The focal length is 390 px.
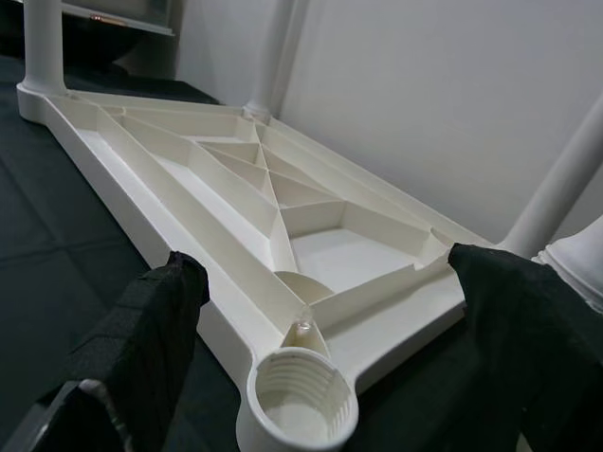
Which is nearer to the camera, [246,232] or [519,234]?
[246,232]

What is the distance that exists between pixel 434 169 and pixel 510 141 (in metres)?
0.097

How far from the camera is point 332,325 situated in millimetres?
258

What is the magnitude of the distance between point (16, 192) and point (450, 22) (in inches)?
20.04

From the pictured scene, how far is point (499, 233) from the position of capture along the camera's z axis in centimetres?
47.1

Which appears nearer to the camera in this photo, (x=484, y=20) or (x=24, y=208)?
(x=24, y=208)

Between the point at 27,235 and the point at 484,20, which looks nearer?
the point at 27,235

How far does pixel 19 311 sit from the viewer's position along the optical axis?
21.6 cm

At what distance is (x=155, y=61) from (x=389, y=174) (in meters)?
0.651

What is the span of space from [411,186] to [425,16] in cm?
22.4

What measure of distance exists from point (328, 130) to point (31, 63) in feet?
1.296

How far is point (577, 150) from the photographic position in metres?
0.377

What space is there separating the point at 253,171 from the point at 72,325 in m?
0.257

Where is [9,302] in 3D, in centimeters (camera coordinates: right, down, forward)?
(-16.8, 4.4, 21.9)

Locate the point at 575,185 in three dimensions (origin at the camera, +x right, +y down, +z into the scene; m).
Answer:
(0.283, -0.042, 0.388)

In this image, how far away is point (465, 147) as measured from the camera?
0.486 meters

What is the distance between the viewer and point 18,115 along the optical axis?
435 mm

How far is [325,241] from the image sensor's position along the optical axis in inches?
15.53

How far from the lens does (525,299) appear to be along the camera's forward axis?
0.072 meters

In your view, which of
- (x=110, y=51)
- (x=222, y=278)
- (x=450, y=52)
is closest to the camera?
(x=222, y=278)

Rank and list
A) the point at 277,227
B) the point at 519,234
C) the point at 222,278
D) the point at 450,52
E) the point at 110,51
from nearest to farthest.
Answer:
the point at 222,278
the point at 277,227
the point at 519,234
the point at 450,52
the point at 110,51

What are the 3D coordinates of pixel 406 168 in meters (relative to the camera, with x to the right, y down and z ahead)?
(0.149, -0.082, 0.541)

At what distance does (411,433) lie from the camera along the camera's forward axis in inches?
8.69
